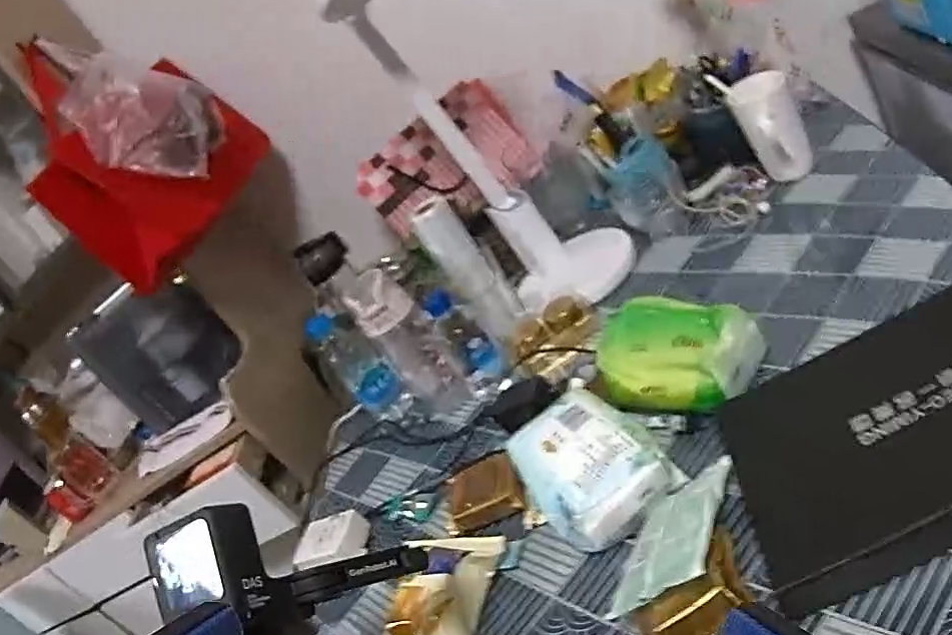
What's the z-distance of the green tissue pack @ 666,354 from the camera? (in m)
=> 0.635 m
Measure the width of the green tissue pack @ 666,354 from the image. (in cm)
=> 9.6 cm
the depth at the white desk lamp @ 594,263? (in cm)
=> 93.2 cm
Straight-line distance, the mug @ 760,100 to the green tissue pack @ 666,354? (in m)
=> 0.376 m
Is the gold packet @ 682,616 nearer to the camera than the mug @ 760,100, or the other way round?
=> the gold packet
